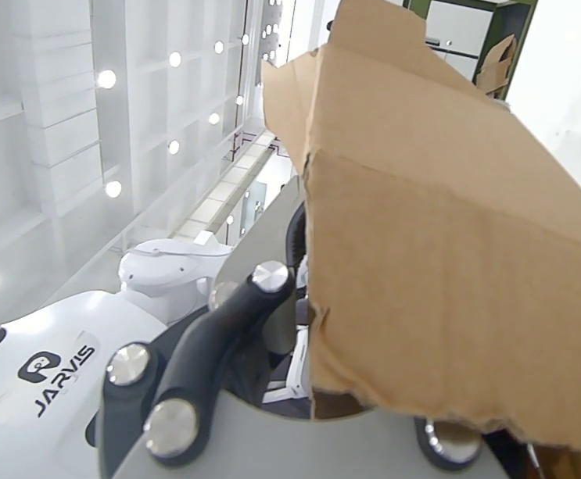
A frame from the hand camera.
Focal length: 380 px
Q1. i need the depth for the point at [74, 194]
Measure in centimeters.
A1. 496.9 centimeters

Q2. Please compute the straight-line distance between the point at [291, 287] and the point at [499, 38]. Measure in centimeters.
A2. 117.3 centimeters

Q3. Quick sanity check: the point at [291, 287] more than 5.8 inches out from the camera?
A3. nope

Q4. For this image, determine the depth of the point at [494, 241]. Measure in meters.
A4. 0.072 meters

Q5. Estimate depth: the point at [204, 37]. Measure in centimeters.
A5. 627.7 centimeters

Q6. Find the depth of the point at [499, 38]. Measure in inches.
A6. 36.2 inches

